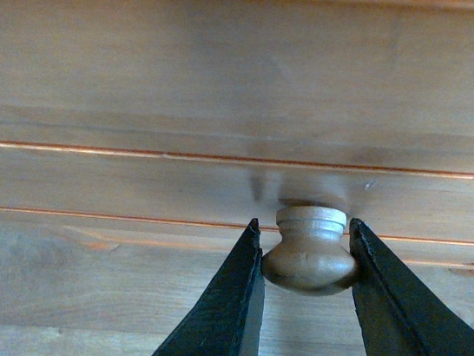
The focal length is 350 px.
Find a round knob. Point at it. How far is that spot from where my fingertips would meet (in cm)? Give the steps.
Where the fingertips would meet: at (297, 229), depth: about 10.0 cm
Round knob: at (311, 250), depth: about 8.1 cm
Ahead = object depth - fingertip depth = 8.1 - 10.0 = -1.9 cm
Right of the fingertips: about 0.2 cm
Down from the fingertips: about 0.1 cm
Total distance = sqrt(ahead^2 + right^2 + down^2) = sqrt((-1.9)^2 + 0.2^2 + 0.1^2) = 1.9 cm
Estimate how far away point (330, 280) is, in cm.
8.0
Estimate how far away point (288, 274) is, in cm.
8.1
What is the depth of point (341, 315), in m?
0.38
